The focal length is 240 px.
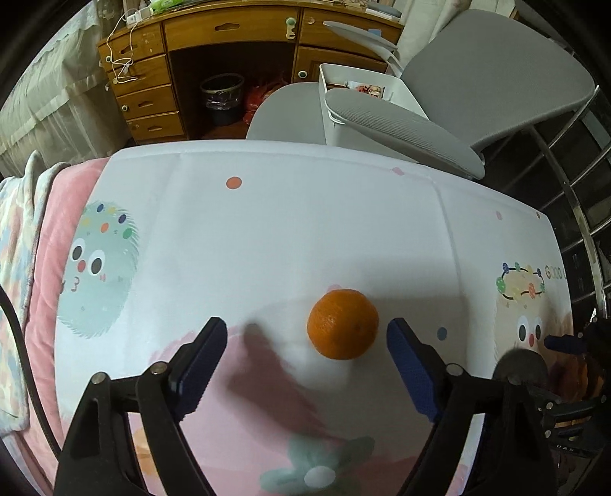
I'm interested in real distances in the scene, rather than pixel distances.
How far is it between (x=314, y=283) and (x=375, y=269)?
0.045 meters

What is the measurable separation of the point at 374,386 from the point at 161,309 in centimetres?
14.8

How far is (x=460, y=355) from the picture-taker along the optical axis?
0.144 meters

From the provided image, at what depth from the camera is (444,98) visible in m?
0.358

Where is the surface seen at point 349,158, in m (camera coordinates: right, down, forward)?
(0.041, -0.091, 0.198)

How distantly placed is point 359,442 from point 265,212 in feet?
0.571

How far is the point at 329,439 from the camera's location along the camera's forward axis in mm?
116

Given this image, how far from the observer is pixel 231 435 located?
11.0cm

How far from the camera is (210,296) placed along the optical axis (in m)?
0.141

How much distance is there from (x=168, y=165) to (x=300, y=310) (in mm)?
169

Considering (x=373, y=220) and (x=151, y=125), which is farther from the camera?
(x=151, y=125)

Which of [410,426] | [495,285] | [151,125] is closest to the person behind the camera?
[410,426]

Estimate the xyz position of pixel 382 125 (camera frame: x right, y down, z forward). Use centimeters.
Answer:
(7.8, -13.3, 19.9)

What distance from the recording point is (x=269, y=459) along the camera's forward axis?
107mm

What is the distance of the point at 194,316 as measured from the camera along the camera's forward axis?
13.5 centimetres

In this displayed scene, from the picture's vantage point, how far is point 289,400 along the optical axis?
4.88 inches

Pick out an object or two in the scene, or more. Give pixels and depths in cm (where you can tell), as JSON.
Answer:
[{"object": "white box", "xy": [359, 77], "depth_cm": 51.2}, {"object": "grey office chair", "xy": [439, 95], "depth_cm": 36.9}, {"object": "small orange", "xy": [343, 324], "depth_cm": 11.2}, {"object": "cartoon-print tablecloth", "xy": [306, 229], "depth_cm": 16.6}, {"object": "pink quilt", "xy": [50, 229]}, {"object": "wooden desk", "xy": [229, 57]}]

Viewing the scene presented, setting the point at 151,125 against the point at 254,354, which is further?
the point at 151,125
